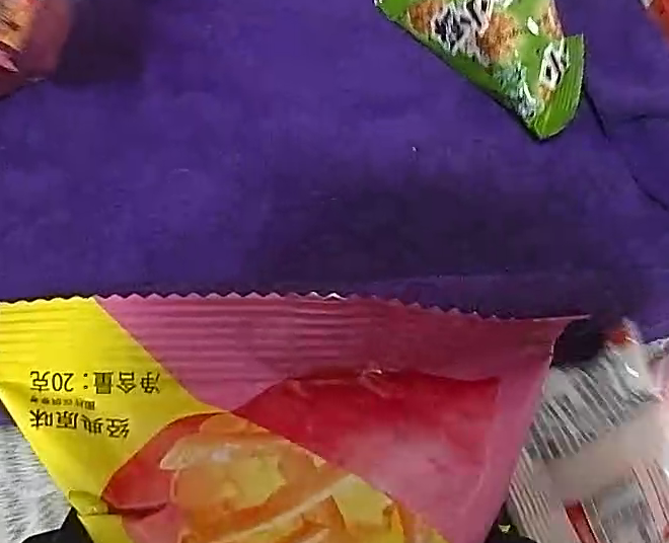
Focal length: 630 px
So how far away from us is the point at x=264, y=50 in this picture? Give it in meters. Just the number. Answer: 0.221
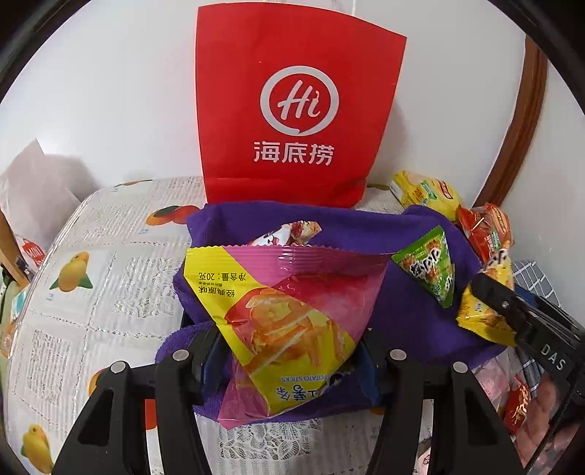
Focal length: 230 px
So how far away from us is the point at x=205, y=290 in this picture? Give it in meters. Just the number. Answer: 0.095
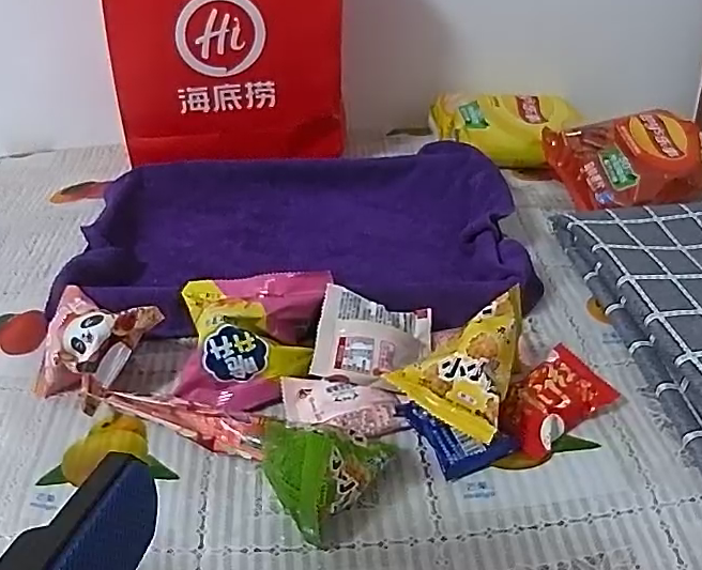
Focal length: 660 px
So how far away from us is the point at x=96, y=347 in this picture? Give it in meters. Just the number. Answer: 0.379
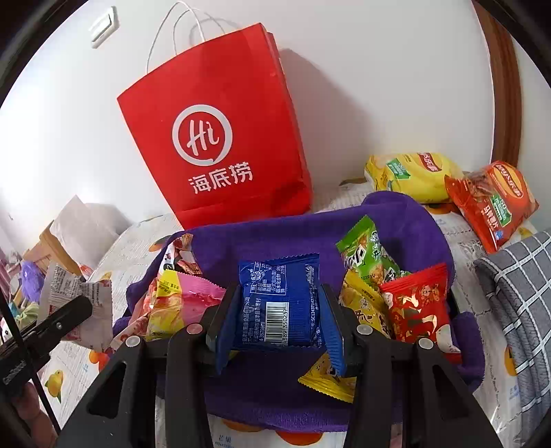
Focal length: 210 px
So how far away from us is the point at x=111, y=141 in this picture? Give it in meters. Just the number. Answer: 0.344
